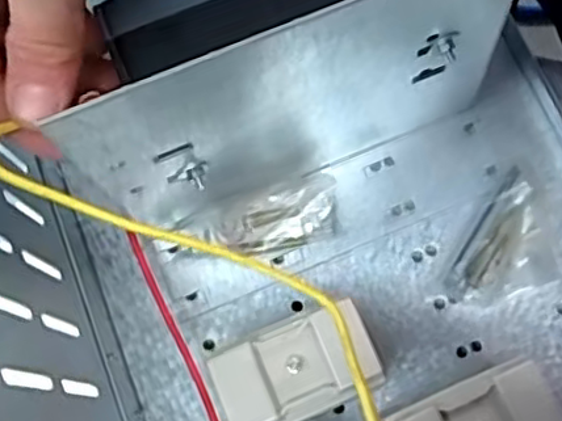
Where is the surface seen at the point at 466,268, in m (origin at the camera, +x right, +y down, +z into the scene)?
(0.088, 0.028, 0.373)

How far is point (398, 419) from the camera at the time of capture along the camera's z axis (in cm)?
29.1

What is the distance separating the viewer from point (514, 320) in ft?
1.213

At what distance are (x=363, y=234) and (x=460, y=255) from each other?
0.048 m

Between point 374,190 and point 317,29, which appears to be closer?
point 317,29

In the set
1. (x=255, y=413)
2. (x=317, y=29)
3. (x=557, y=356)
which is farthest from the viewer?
(x=557, y=356)

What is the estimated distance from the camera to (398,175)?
1.289 feet

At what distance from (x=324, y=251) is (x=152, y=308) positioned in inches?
3.42

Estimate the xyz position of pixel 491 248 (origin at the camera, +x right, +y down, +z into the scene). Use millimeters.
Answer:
(101, 18, 374)

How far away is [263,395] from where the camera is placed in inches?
11.65

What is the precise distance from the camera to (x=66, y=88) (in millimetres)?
275

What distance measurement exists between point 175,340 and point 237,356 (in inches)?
3.51

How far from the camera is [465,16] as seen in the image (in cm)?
29.8

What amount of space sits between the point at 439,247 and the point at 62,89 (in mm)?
195

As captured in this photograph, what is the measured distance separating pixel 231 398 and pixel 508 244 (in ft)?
0.518

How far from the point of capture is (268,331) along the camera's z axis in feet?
1.000

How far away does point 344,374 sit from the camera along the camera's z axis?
296mm

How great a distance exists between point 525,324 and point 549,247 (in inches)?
1.55

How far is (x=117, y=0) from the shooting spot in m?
0.300

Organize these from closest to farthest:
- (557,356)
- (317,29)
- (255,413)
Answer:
(317,29) < (255,413) < (557,356)

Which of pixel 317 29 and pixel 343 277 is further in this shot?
pixel 343 277

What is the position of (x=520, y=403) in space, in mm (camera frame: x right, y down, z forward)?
(87, 70, 286)
